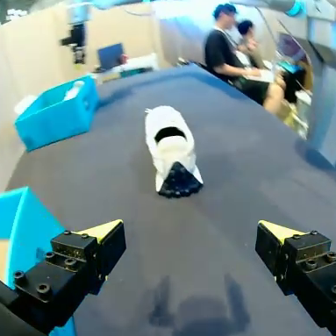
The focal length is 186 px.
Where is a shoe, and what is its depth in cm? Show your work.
Position in the image: (172, 153)
Edge pixels: (151, 155), (194, 146)
Size in pixels = sqrt((194 - 151)^2 + (155 - 146)^2) = 44 px
Real size ≈ 8.1 cm
Depth = focal length * real size / size in pixels = 186 * 8.1 / 44 = 34.2 cm
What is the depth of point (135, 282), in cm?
22.7
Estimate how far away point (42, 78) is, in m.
1.872
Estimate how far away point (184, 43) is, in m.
2.057
